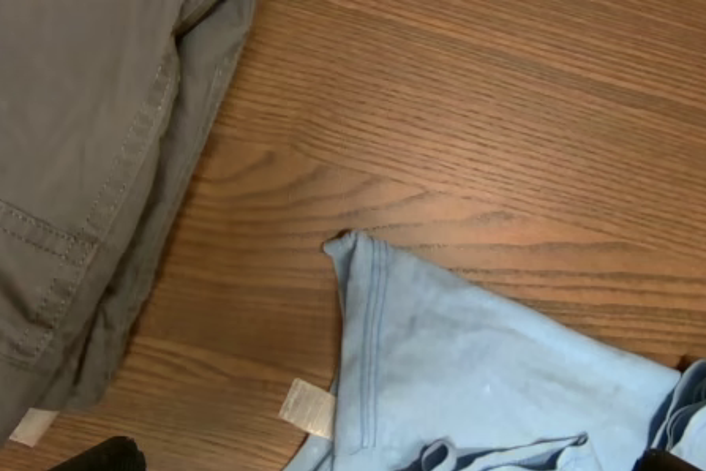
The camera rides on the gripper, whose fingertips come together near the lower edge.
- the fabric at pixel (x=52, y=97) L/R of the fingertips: left
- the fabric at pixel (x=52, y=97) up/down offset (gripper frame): 5.1 centimeters up
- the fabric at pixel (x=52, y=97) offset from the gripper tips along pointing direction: 13.8 centimeters
